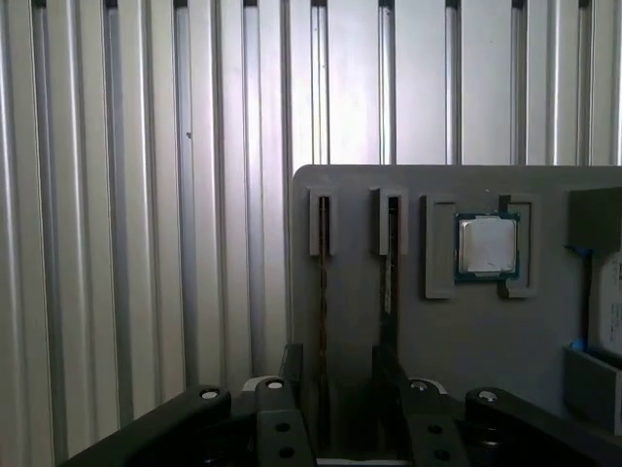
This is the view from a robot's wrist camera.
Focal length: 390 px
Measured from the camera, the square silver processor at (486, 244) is 21 cm away.
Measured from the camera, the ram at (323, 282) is 22 cm away.
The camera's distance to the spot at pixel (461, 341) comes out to 22 cm.
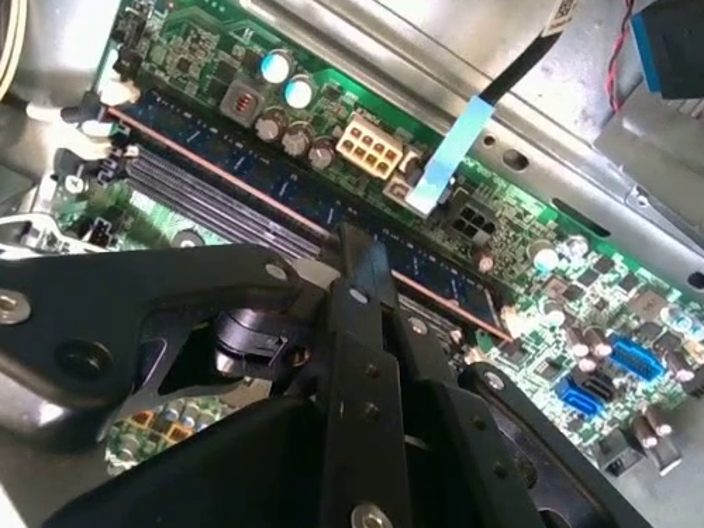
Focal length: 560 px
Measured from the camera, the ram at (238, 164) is 16 cm away.
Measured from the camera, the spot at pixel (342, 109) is 17 cm away.
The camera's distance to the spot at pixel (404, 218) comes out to 19 cm.
